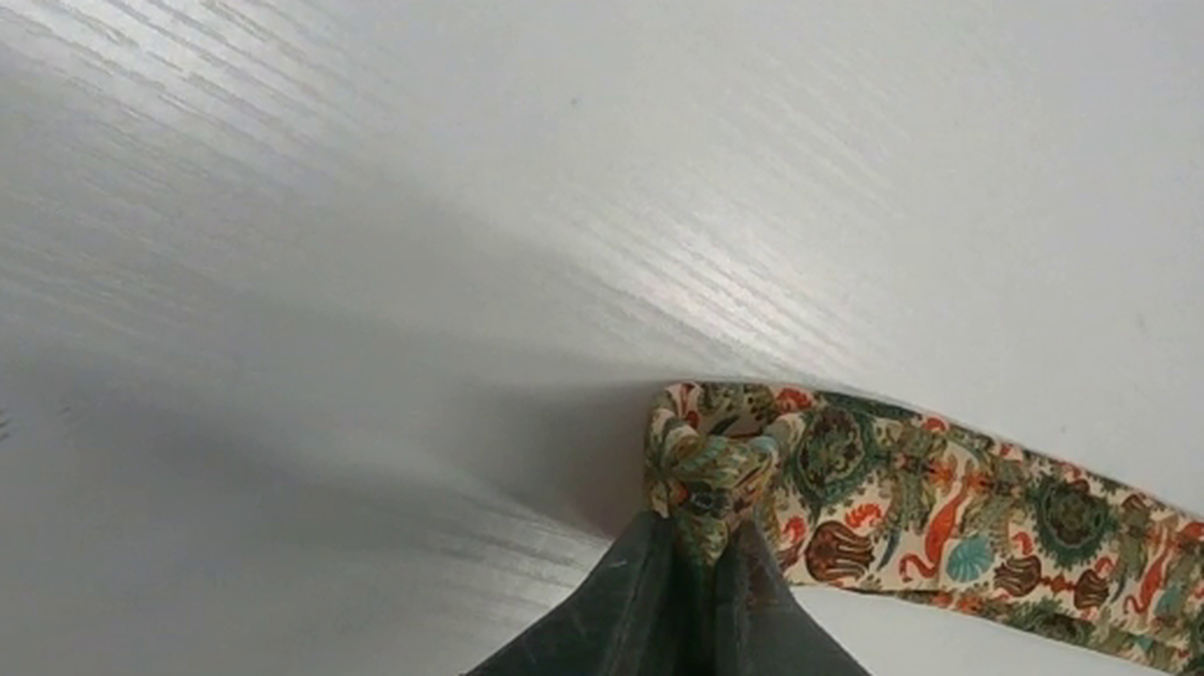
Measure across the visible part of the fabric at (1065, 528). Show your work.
Actual span: about 4.7 cm
Edges: (1038, 632), (1082, 468)
Span in pixels = sqrt((1082 - 1038)^2 + (632 - 468)^2) = 170 px
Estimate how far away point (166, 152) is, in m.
0.13
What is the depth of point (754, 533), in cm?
13.5
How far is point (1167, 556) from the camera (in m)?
0.32
